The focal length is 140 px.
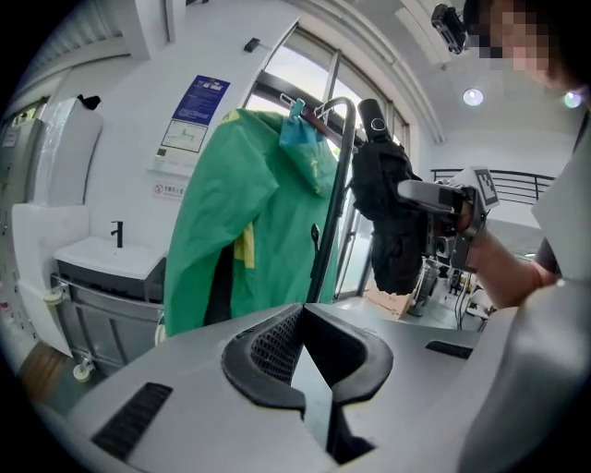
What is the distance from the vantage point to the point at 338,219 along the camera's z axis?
0.868ft

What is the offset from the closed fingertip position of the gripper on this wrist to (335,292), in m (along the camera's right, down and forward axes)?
(0.596, 0.867, 2.029)

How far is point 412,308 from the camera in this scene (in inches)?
82.38

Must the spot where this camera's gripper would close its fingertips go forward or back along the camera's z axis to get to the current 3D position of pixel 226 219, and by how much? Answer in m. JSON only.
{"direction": "forward", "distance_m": 0.097}

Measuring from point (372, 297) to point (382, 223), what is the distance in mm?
2776

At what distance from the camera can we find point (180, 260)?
0.553 ft

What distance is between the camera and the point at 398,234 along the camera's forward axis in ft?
0.496

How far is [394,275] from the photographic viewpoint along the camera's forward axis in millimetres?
158

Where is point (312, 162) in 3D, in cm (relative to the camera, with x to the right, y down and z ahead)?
(3.3, -17.4, 30.5)

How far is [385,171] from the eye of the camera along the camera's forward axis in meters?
0.142

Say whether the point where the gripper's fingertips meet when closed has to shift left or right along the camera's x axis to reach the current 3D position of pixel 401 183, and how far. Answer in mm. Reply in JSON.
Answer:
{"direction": "right", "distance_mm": 113}

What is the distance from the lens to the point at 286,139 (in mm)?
285

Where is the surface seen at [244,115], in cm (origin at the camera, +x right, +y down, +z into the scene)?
(-11.5, -25.7, 23.0)

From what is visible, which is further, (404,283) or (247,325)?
(404,283)

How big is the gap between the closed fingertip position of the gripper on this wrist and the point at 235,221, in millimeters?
173

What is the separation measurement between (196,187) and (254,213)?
107 mm

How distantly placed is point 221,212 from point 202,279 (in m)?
0.124

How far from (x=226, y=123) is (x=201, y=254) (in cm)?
24.8

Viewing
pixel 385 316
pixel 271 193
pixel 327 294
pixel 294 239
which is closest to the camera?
pixel 271 193

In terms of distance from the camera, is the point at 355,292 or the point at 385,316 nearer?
the point at 385,316

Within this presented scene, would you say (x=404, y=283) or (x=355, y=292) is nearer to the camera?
(x=404, y=283)

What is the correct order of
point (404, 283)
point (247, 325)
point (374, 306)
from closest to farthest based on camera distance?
point (247, 325) < point (404, 283) < point (374, 306)

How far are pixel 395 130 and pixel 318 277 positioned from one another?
161.44 inches

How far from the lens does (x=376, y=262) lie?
6.89 inches

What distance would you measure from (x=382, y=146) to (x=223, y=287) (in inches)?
15.10

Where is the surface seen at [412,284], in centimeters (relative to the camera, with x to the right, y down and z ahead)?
(15.7, 6.7, 15.6)

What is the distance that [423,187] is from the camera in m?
0.126
